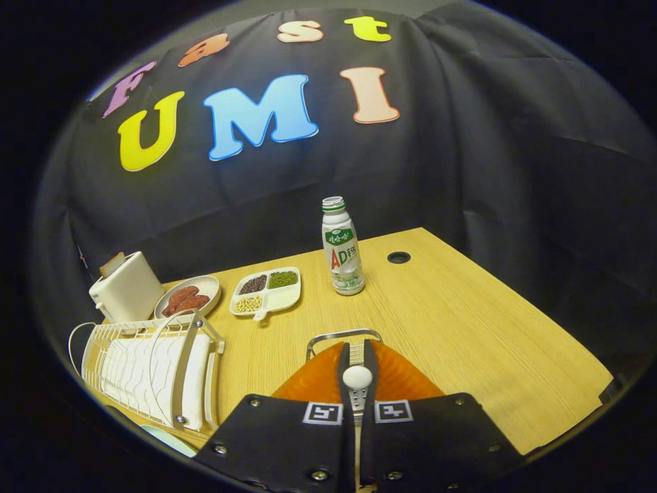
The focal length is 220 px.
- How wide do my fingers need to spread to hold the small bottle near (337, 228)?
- 5.2 cm
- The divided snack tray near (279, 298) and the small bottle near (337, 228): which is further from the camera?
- the divided snack tray
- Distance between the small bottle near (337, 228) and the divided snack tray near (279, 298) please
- 19.2 cm
